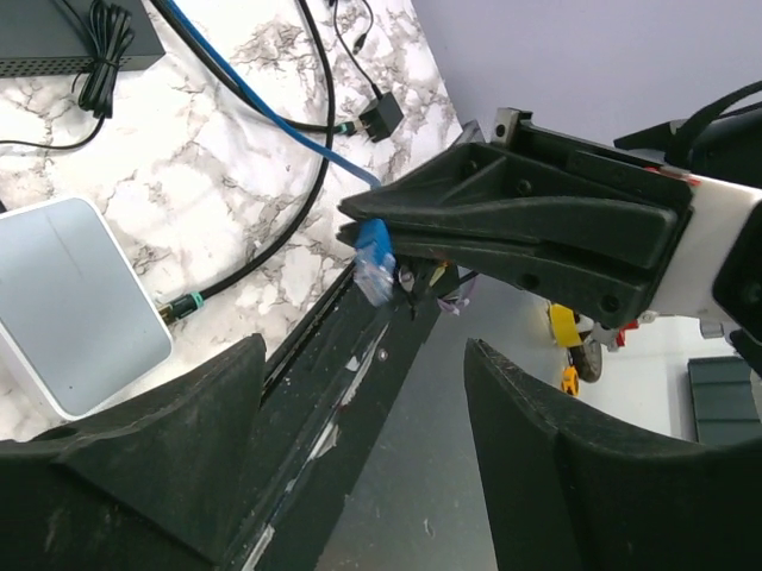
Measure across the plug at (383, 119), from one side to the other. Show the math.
Actual span ~ 3.8 cm
Edges: (370, 103), (393, 130)
Span in pixels = sqrt((393 - 370)**2 + (130 - 103)**2) = 35 px
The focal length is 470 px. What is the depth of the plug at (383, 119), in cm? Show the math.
Depth = focal length * actual span / span in pixels = 470 * 3.8 / 35 = 51.0 cm
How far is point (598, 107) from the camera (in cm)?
69.7
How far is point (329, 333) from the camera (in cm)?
41.9
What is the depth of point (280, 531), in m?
0.338
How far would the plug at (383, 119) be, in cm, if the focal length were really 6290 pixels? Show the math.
Depth = focal length * actual span / span in pixels = 6290 * 3.8 / 35 = 682.9 cm
